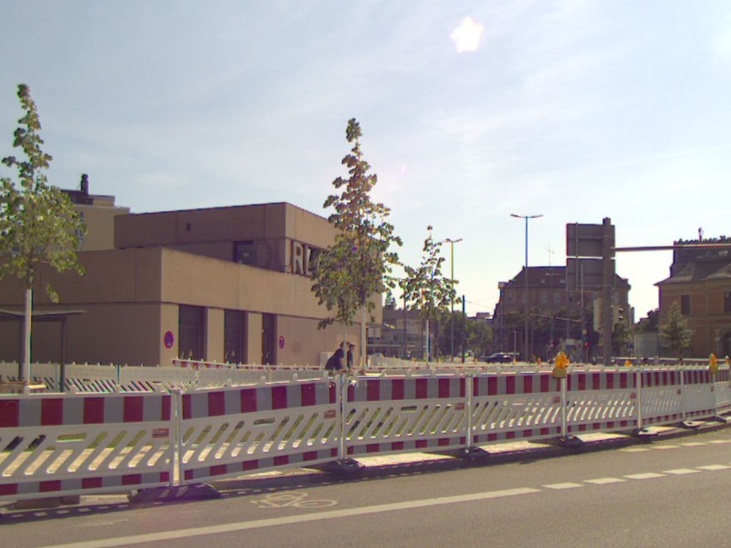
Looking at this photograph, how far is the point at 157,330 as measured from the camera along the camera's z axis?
80.5ft

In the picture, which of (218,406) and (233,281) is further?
(233,281)

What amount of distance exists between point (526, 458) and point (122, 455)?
5.30 meters

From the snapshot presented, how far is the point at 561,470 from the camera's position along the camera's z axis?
359 inches

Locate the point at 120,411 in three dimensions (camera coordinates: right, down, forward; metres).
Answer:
(-2.44, 1.31, 7.56)

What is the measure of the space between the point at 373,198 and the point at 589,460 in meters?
7.17

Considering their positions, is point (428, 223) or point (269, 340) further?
point (269, 340)

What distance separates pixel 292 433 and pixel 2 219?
5.73 meters

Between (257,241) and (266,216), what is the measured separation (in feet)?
3.60

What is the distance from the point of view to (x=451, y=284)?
2906 cm

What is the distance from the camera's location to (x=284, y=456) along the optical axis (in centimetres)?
877

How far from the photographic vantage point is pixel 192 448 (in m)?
10.5

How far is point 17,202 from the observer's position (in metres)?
13.0

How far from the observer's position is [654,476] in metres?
8.84

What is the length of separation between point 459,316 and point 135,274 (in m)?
56.6

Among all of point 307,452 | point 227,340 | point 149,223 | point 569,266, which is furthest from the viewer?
point 149,223

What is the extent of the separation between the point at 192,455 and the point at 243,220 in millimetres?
24826

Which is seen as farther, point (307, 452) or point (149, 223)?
point (149, 223)

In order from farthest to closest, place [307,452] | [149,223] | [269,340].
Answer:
[149,223], [269,340], [307,452]

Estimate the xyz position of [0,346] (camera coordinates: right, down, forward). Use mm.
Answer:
(-12966, 2435, 26734)

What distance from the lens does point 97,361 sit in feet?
69.8

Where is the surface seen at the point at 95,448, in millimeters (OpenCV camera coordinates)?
(-3872, 2381, 10795)

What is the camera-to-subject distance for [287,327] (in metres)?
33.9
